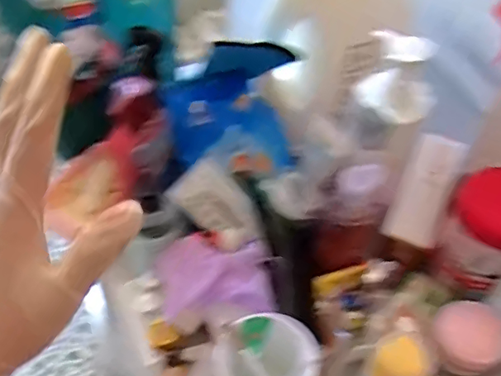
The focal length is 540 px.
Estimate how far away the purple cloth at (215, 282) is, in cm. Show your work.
Edges: (157, 277), (269, 277)
Actual span: about 11.3 cm
Span in pixels = 269 - 157 = 112 px
Depth = focal length * actual span / span in pixels = 540 * 11.3 / 112 = 54.5 cm
